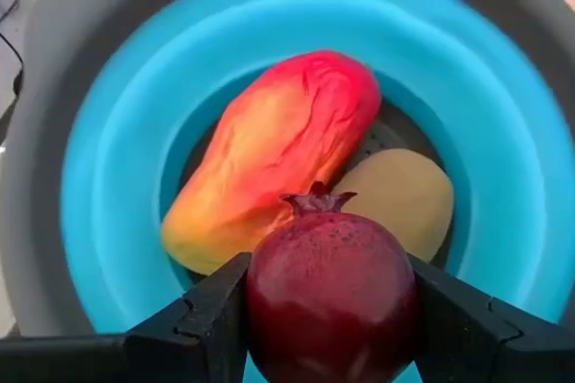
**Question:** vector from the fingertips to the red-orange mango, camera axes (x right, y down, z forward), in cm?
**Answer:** (-1.5, -3.7, 2.8)

